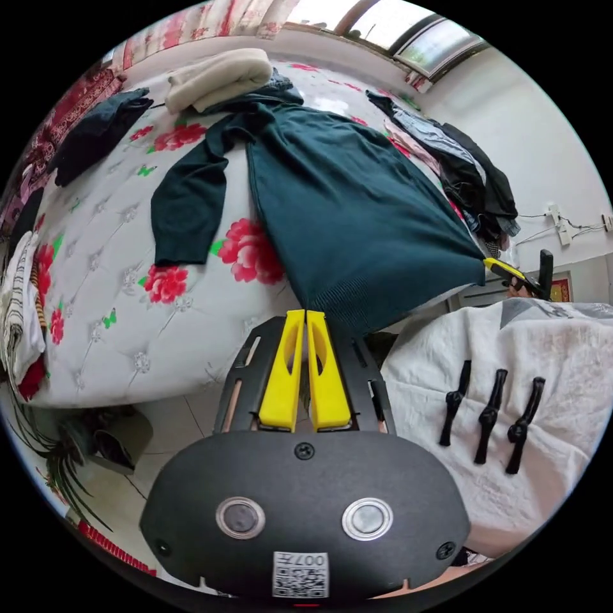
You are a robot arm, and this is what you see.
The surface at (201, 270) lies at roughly 0.258m from the camera.
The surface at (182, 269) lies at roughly 0.249m from the camera.
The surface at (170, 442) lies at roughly 0.734m from the camera.
